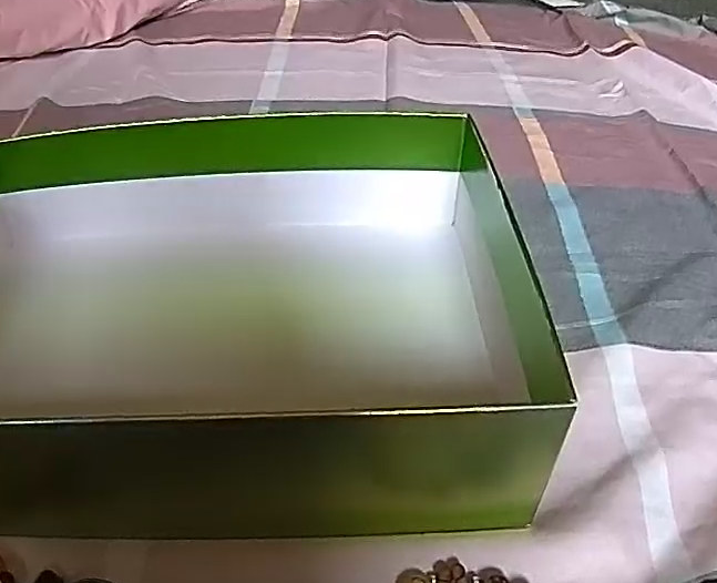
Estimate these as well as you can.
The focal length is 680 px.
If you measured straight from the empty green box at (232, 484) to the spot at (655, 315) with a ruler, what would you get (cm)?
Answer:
Roughly 24.3 centimetres
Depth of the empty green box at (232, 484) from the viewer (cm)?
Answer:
Roughly 21.7 centimetres
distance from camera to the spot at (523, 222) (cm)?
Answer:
Roughly 40.4 centimetres
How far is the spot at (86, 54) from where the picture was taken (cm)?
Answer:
Roughly 63.7 centimetres
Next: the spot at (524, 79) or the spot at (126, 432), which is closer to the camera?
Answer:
The spot at (126, 432)
